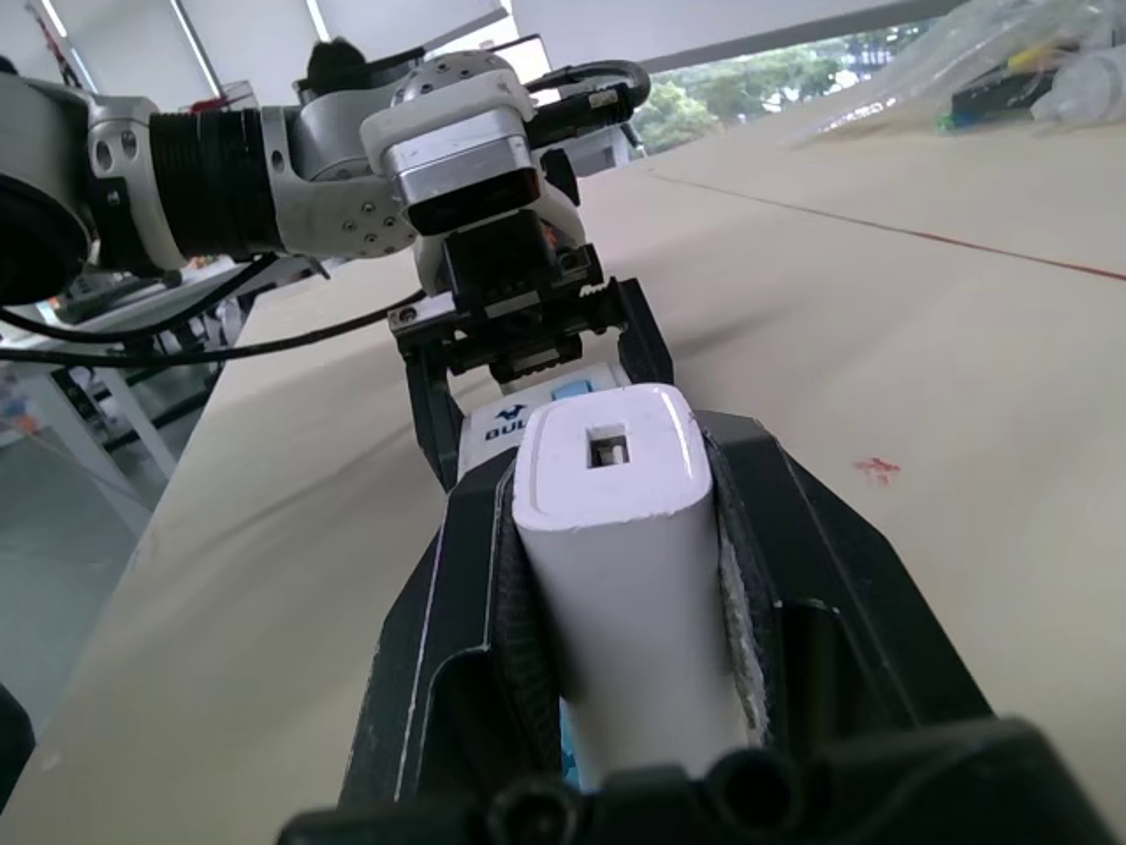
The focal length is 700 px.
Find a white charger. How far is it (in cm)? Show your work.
Pixel: (611, 493)
Opposite edges: (546, 598), (718, 573)
Size in the image = sqrt((718 - 546)^2 + (598 - 573)^2) = 174 px
Real size: about 1.9 cm
Depth = focal length * real size / size in the image = 700 * 1.9 / 174 = 7.6 cm
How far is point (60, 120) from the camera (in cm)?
24.5
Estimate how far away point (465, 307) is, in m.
0.23
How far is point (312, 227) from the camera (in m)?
0.28
